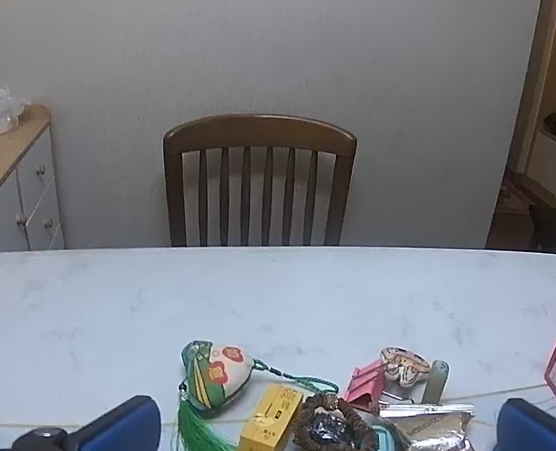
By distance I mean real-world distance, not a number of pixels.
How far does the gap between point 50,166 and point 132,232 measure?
299 millimetres

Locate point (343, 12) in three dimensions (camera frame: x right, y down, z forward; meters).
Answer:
(0.151, -0.529, 1.204)

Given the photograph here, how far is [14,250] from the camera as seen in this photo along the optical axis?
0.91 meters

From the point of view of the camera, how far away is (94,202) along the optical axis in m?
1.32

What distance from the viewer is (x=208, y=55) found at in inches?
47.41

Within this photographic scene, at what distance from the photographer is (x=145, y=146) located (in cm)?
127.8

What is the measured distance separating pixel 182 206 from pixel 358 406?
85.4cm

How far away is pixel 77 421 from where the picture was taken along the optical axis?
0.42 m

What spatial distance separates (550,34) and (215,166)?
8.318ft

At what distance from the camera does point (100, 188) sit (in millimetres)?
1306

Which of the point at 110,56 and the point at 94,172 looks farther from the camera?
the point at 94,172

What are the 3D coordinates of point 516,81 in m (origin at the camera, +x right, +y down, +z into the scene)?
(0.673, -0.432, 1.349)

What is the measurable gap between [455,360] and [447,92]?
997 millimetres

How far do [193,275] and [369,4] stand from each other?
2.916 ft

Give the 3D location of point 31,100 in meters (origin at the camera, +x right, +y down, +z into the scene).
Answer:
(-0.617, -0.321, 1.168)

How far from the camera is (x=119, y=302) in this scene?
58.9 centimetres

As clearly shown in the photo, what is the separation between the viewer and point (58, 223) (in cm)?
127.2

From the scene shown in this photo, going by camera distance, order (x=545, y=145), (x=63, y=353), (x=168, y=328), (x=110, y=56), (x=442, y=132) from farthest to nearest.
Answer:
1. (x=545, y=145)
2. (x=442, y=132)
3. (x=110, y=56)
4. (x=168, y=328)
5. (x=63, y=353)

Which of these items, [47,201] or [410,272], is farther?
[47,201]

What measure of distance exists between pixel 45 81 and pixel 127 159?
299 mm

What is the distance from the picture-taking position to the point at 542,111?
2.94 m

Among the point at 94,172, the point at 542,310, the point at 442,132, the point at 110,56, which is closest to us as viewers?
the point at 542,310

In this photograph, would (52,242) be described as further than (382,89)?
No
